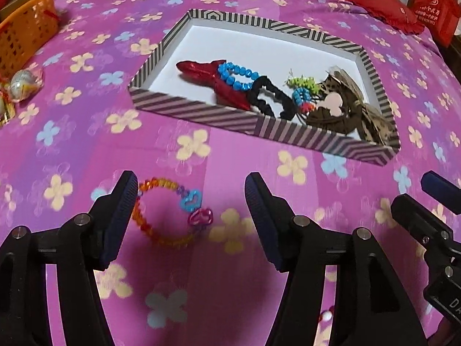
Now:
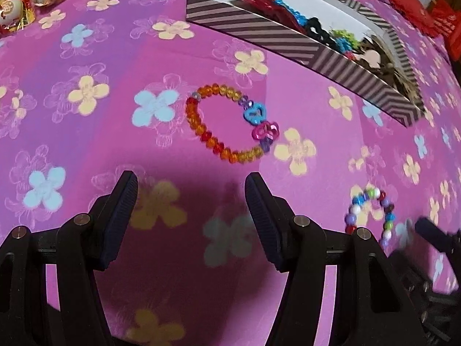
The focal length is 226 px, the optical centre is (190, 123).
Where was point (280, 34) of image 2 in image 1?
[219, 112]
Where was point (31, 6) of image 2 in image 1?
[10, 101]
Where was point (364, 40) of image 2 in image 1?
[329, 77]
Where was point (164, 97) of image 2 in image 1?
hidden
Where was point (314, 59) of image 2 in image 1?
[257, 129]
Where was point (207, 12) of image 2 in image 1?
[149, 101]
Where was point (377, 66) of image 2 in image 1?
[338, 111]
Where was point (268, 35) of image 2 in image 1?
[209, 115]
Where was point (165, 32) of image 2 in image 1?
[117, 125]
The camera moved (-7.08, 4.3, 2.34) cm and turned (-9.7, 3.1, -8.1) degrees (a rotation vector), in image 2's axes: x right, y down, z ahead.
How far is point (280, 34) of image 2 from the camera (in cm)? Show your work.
Same point in image 1: (219, 112)
Lens distortion: too large to triangulate
Depth ≈ 19.9 cm
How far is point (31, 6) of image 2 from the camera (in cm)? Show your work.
Same point in image 1: (10, 101)
Lens distortion: too large to triangulate
Depth ≈ 22.7 cm
